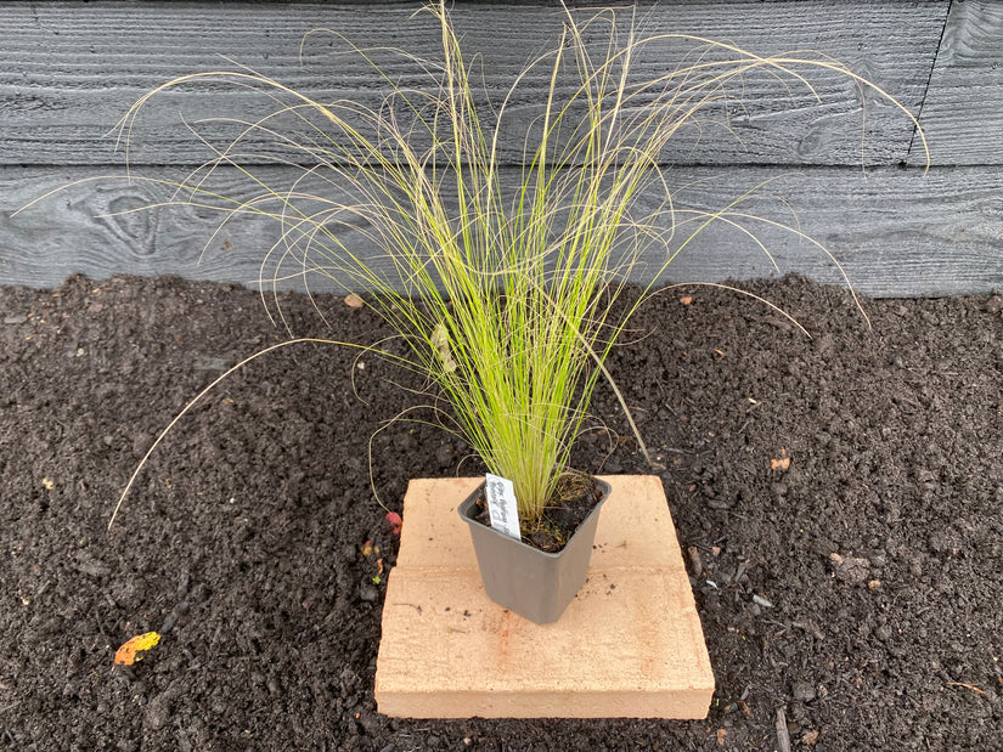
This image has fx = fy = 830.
The vector from the pot rim @ (519, 542) to the white plant tag @ (502, 505) has a length of 2.9 cm.
The image puts the grey plastic plant pot @ (531, 565) at a depth of 58.4 cm.
Between the surface at (342, 515) and the white plant tag @ (502, 505), the object deeper in the scene is the surface at (342, 515).
A string stretched from the grey plastic plant pot @ (531, 565) to the surface at (837, 442) would measure 39.8 cm.
Of the pair the pot rim @ (519, 542) and the surface at (837, 442), the one farther out is the surface at (837, 442).
